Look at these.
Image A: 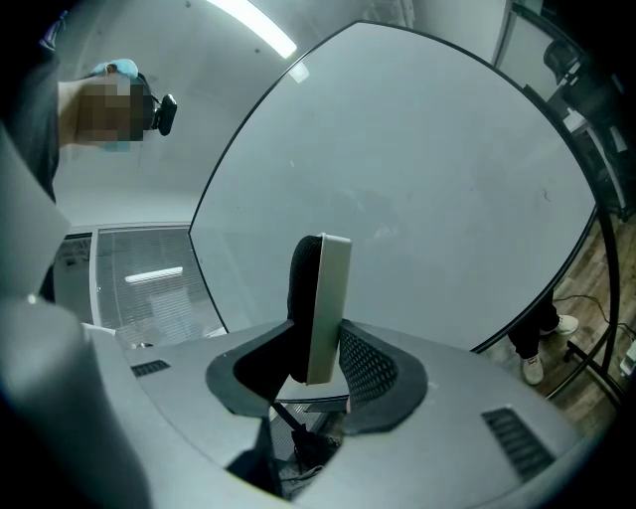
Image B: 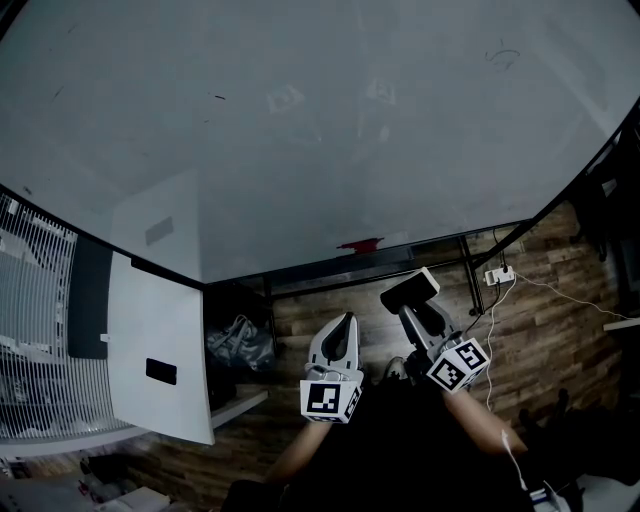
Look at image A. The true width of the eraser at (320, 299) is 0.036 metres.
